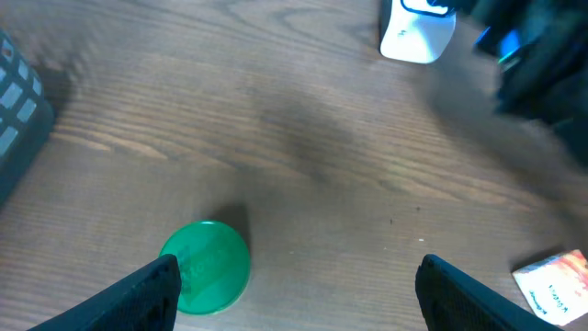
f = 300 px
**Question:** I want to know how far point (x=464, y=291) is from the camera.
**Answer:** Maybe 7.0 centimetres.

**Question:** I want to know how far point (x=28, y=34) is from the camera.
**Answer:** Maybe 36.4 centimetres.

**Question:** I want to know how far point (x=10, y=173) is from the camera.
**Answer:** Maybe 27.6 centimetres.

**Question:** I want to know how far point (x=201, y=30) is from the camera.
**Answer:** Maybe 40.4 centimetres.

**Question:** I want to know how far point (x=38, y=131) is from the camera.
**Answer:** Maybe 29.4 centimetres.

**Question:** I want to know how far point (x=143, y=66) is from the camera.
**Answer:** Maybe 36.8 centimetres.

